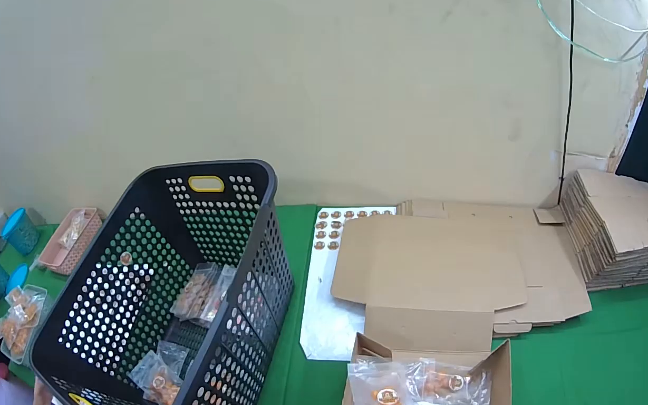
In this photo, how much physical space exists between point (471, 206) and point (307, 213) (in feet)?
1.669

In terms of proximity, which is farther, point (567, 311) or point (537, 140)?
point (537, 140)

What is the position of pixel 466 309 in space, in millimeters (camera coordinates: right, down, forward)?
(329, 244, 667)

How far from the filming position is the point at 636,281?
0.643 meters

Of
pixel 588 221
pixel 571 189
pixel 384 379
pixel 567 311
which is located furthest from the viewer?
pixel 571 189

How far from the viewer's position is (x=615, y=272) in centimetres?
60.7

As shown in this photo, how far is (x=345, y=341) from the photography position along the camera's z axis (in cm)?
69.1

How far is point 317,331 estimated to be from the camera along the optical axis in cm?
72.7

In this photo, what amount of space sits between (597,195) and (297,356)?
3.114 ft

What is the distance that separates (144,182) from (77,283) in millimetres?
293

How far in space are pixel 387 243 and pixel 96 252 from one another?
2.442 feet

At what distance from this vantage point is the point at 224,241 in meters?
0.832

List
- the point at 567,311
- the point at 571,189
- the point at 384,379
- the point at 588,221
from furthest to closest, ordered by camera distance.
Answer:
the point at 571,189 > the point at 588,221 > the point at 567,311 > the point at 384,379

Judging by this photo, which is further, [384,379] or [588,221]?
[588,221]

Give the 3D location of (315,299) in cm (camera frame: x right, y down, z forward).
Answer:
(-2.4, 24.5, 80.0)

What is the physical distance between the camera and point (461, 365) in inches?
23.35

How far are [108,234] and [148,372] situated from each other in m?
0.357

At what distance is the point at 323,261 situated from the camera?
881mm

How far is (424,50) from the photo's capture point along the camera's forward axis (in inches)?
25.75

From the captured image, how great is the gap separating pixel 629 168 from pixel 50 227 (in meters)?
2.718

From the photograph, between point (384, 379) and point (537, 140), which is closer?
point (384, 379)

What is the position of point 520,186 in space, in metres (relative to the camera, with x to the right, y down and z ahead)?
(0.588, -0.063, 0.848)

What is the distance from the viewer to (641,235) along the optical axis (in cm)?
55.6
